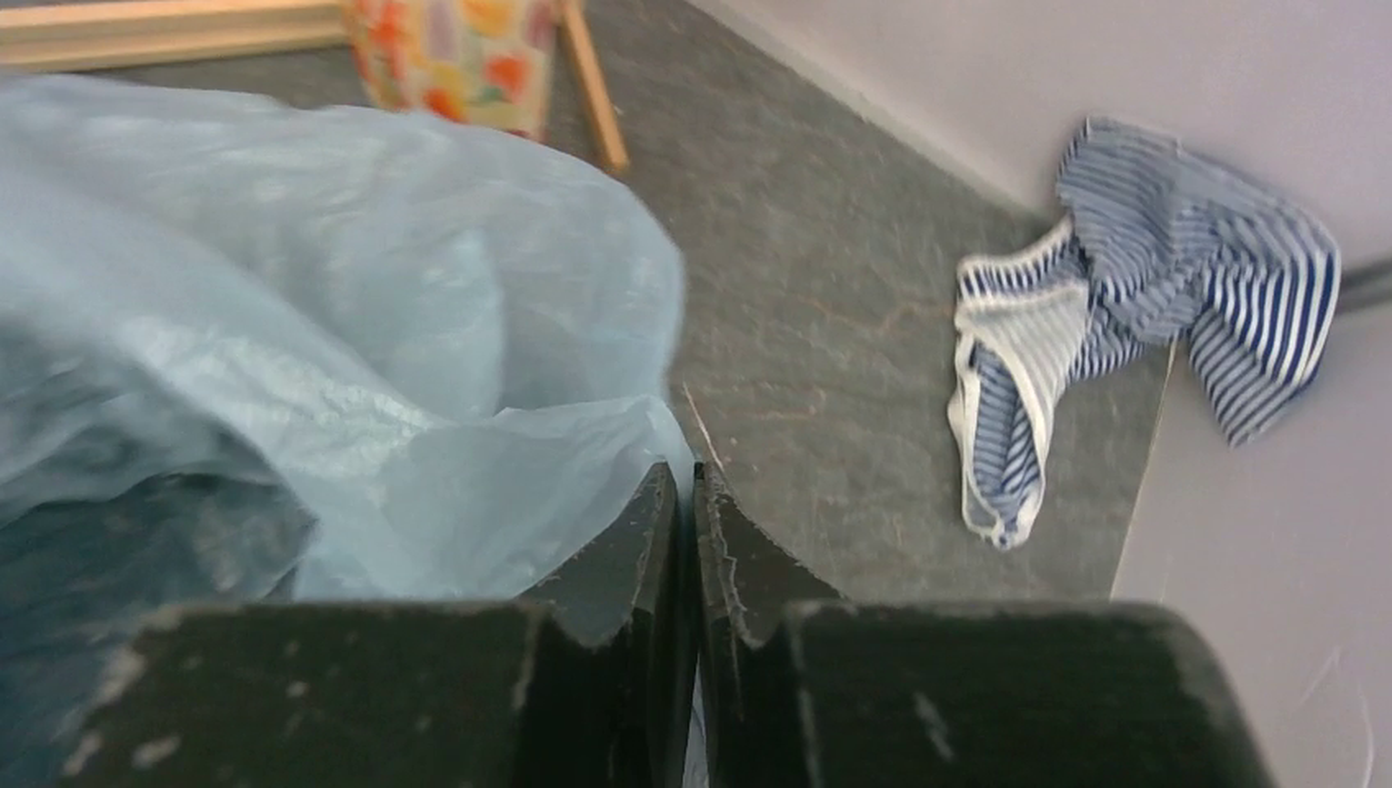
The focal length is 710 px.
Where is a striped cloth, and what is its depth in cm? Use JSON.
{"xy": [1185, 258], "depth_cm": 56.9}
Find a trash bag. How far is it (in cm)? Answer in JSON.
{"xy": [340, 302], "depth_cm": 15.0}
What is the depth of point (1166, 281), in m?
0.58
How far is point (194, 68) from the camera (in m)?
0.46
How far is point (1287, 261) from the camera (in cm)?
54.2
